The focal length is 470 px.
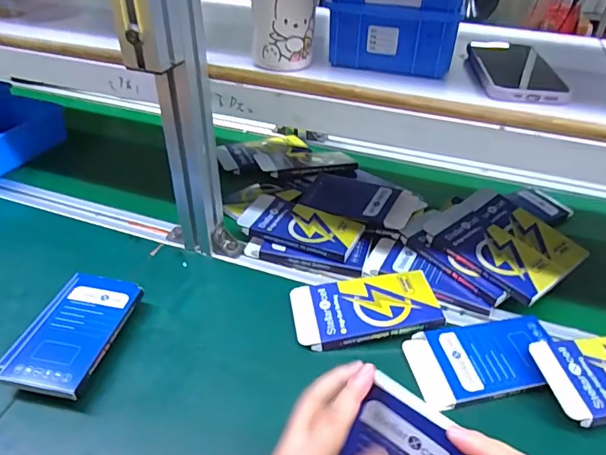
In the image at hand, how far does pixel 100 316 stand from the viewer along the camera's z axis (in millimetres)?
481

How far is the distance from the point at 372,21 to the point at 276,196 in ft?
0.95

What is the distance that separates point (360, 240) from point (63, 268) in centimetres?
37.4

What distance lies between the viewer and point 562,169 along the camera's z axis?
82.6cm

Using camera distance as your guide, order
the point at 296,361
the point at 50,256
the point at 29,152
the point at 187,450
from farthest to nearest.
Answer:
the point at 29,152
the point at 50,256
the point at 296,361
the point at 187,450

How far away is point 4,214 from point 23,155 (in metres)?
0.14

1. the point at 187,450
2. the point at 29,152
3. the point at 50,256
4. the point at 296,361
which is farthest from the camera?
the point at 29,152

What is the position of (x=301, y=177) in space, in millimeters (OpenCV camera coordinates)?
(-2, -76, 717)

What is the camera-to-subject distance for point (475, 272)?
0.54 m

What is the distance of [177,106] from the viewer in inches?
19.10

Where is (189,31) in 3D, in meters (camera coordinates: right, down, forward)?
(-0.108, -0.186, 0.444)

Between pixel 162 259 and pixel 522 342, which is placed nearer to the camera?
pixel 522 342

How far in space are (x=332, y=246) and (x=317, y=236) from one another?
0.092ft

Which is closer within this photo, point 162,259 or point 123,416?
point 123,416

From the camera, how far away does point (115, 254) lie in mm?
594

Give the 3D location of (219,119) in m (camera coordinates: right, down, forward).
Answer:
(-0.155, -0.203, 0.872)

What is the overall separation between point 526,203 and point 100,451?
62.4cm

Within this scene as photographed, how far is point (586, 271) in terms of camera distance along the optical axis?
2.489 feet

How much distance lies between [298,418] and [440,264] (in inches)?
12.10

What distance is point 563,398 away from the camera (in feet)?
1.39

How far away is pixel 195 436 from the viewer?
1.369ft

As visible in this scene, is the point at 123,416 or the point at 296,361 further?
the point at 296,361

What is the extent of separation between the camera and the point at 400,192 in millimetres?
644
